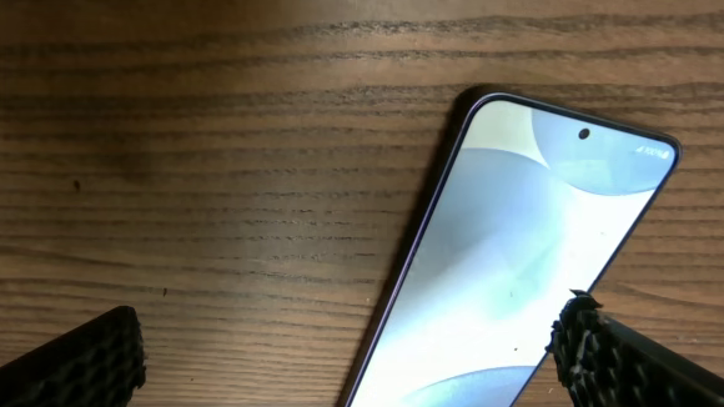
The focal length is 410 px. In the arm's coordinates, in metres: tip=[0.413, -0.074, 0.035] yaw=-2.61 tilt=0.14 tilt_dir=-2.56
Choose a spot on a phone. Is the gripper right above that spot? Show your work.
Phone: pixel (552, 174)
Where the gripper would land: (318, 234)
Offset right in the picture ≈ 0.071 m
Offset up in the picture ≈ 0.022 m
Picture right, in the arm's axes = (cos(yaw), sin(yaw)) = (cos(-2.61), sin(-2.61)) = (-0.862, -0.507)
Picture up, in the arm's axes = (-sin(yaw), cos(yaw)) = (0.507, -0.862)
Move = offset right × picture right + offset up × picture up = 0.071 × (-0.862, -0.507) + 0.022 × (0.507, -0.862) = (-0.050, -0.055) m
Target = tip + move = (0.413, -0.074) + (-0.050, -0.055) = (0.363, -0.129) m
Distance to move = √((-0.050)² + (-0.055)²) = 0.074 m
Lined up (within 0.02 m)? 0.074 ≥ 0.02, so no
